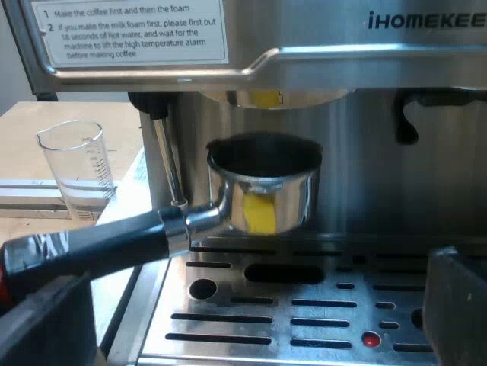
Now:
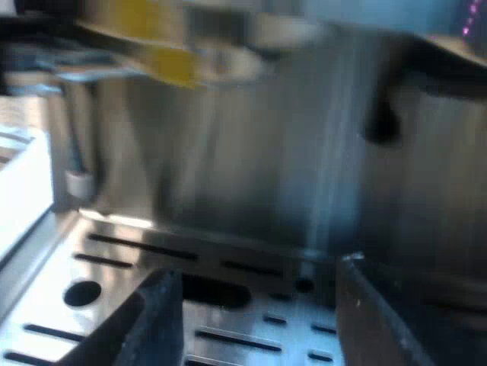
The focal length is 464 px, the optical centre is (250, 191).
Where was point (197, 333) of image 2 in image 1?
[293, 301]
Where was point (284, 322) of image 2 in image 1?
[352, 287]
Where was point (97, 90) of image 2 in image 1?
[192, 141]
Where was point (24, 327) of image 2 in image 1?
[171, 316]
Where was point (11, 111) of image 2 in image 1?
[104, 166]
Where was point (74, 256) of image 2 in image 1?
[187, 264]
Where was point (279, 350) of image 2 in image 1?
[355, 306]
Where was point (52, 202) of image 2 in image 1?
hidden
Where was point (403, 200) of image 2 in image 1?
[422, 186]
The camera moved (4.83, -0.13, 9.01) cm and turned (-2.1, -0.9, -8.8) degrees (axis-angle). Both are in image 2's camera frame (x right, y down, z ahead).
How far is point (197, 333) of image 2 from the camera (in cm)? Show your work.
Same point in image 1: (293, 301)
Lens distortion: small
Without the rotation = (293, 301) rotated by (2.1, 0.9, 8.8) degrees = (284, 289)
Shift in x = 284 - 197 = 87 px
Pixels from centre = 284 - 250 = 34 px
Depth = (focal length * move right - pixels from centre * move ahead) / shift = (464 * 4.83 - 34 * 9.01) / 87 = (2241.12 - 306.34) / 87 = 1934.78 / 87 = 22.2 cm
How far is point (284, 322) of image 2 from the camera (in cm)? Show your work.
Same point in image 1: (352, 287)
Lens distortion: small
Without the rotation = (352, 287) rotated by (2.1, 0.9, 8.8) degrees = (344, 285)
Shift in x = 344 - 284 = 60 px
Pixels from centre = 344 - 250 = 94 px
Depth = (focal length * move right - pixels from centre * move ahead) / shift = (464 * 4.83 - 94 * 9.01) / 60 = (2241.12 - 846.94) / 60 = 1394.18 / 60 = 23.2 cm
